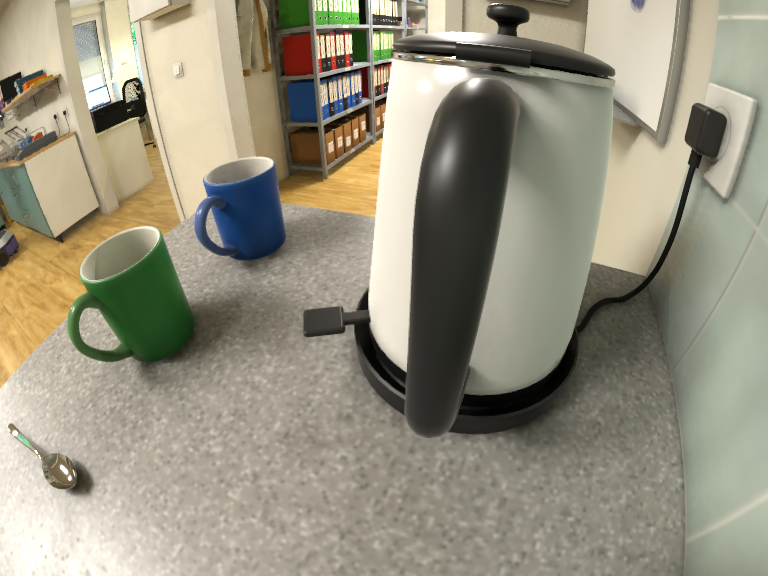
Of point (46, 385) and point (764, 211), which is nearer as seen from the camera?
point (764, 211)

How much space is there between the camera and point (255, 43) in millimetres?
1917

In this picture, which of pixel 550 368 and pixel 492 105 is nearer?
pixel 492 105

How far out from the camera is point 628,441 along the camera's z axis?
0.205 meters

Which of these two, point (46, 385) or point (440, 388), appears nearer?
point (440, 388)

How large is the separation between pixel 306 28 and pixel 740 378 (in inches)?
110.39

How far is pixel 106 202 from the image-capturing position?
2611 mm

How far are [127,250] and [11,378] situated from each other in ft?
0.732

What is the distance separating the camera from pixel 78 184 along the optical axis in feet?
7.733

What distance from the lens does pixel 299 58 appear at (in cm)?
227.5

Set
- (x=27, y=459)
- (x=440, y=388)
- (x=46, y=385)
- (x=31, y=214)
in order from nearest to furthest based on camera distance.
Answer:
1. (x=440, y=388)
2. (x=27, y=459)
3. (x=46, y=385)
4. (x=31, y=214)

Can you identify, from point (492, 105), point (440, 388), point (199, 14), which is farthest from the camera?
point (199, 14)

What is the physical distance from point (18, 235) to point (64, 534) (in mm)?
4730

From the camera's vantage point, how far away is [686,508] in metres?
0.154

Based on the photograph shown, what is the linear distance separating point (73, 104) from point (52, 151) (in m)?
0.434

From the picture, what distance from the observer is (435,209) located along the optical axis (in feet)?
0.283

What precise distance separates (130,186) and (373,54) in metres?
2.744

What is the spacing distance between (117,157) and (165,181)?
23.25 inches

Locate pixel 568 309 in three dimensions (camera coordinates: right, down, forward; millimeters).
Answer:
(105, 12, 189)

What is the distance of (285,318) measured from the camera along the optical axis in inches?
12.39

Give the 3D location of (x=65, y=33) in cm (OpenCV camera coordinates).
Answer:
(-258.2, -206.3, 159.4)

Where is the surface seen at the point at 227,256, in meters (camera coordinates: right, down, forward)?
(-0.181, -0.037, 0.394)

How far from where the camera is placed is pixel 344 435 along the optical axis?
0.746 feet
